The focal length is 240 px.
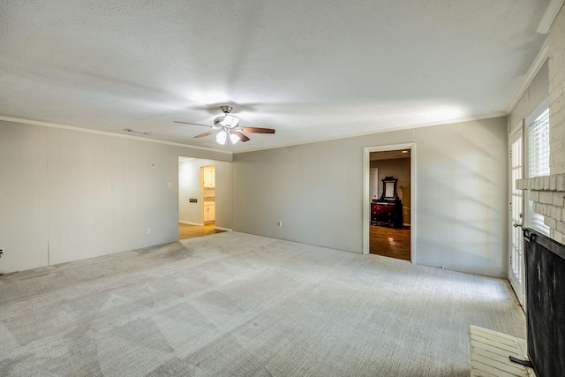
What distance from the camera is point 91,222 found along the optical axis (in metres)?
4.44

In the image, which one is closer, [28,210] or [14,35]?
[14,35]

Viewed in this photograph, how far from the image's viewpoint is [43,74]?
7.22ft

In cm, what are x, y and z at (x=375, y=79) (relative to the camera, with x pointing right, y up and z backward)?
(91, 107, -235)

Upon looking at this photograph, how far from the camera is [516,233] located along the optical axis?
2986 mm

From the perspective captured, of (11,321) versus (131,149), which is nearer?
(11,321)

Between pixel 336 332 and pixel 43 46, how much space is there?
10.7 ft

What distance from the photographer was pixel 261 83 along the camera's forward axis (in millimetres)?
2395

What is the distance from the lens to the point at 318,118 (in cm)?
365

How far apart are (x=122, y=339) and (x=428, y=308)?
118 inches

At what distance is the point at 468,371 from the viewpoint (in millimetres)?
1701

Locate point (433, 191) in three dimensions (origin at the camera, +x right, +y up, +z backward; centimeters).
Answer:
(245, -4, -388)

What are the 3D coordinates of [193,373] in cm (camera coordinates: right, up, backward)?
(-63, -131, -170)

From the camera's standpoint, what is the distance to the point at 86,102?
2959mm

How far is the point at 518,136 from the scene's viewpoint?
2766 mm

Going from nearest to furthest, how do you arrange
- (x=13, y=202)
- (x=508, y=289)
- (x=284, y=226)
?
(x=508, y=289), (x=13, y=202), (x=284, y=226)

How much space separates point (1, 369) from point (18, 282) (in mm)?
2205

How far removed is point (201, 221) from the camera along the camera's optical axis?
26.3 ft

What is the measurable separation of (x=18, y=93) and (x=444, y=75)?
4456mm

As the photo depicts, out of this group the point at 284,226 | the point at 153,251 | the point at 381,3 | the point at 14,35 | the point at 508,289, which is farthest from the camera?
the point at 284,226

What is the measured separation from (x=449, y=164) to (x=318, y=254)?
106 inches

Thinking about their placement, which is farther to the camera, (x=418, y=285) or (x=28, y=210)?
(x=28, y=210)

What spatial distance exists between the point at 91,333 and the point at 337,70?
3216 mm
